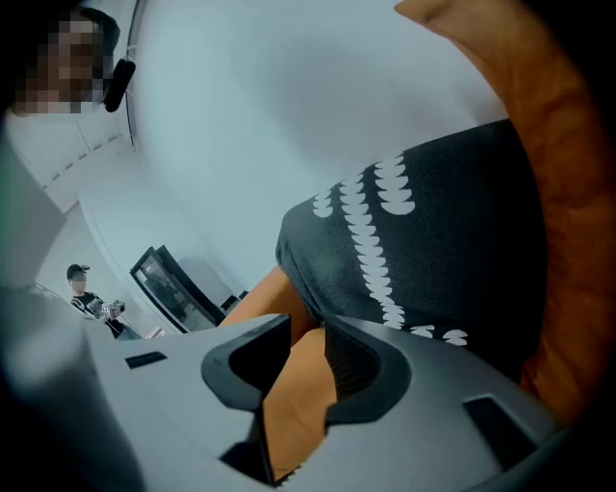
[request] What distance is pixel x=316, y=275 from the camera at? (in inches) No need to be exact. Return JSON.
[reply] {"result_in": 13}
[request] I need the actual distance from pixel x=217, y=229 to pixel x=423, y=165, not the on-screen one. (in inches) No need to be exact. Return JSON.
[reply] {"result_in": 41}
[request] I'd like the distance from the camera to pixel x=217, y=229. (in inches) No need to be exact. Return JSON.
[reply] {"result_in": 34}
